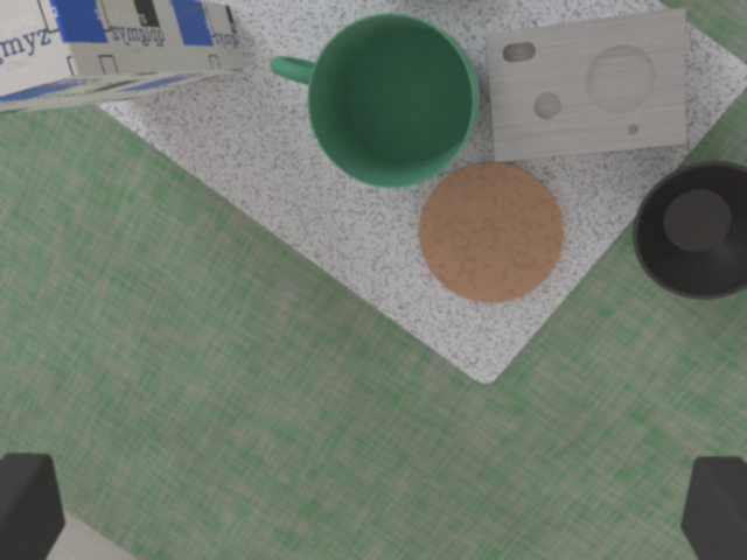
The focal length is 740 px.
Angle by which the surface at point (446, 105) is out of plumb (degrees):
90 degrees
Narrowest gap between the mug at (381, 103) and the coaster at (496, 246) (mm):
13 millimeters
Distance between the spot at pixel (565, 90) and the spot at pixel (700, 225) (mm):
125 millimeters
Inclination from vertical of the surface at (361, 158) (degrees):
3 degrees
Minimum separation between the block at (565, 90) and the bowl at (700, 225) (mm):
12 millimeters
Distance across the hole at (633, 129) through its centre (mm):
6 millimeters
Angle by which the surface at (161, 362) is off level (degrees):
0 degrees
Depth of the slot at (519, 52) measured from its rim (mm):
16 millimeters
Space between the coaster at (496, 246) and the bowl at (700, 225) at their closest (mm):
50 millimeters
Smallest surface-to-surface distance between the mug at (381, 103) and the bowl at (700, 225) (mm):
110 millimeters
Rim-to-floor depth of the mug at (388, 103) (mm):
77 millimeters
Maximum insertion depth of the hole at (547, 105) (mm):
8 millimeters
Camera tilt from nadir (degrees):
21 degrees
